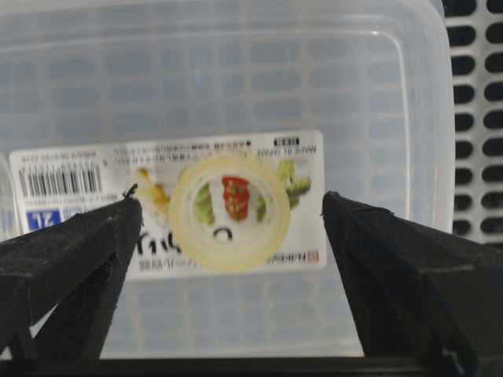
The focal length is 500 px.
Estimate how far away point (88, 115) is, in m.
0.178
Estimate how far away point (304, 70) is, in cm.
17.5
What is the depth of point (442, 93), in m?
0.176
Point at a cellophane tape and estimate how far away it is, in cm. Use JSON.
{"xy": [230, 212], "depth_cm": 18.5}
